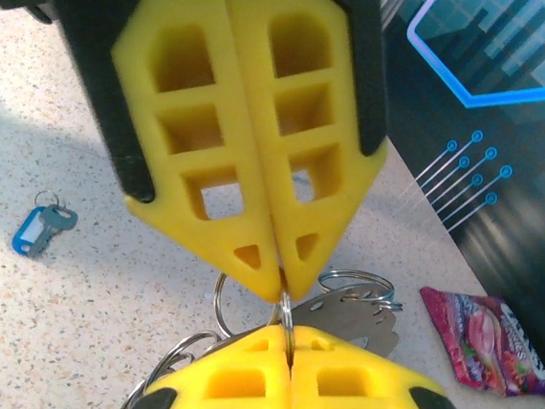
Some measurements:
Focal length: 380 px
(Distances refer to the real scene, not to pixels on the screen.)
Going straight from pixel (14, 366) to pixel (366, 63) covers 284 mm.
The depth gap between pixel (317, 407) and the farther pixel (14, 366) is 186 mm.
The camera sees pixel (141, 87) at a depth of 62 mm.
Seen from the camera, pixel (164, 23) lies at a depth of 60 mm.
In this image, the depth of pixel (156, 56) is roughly 63 mm.
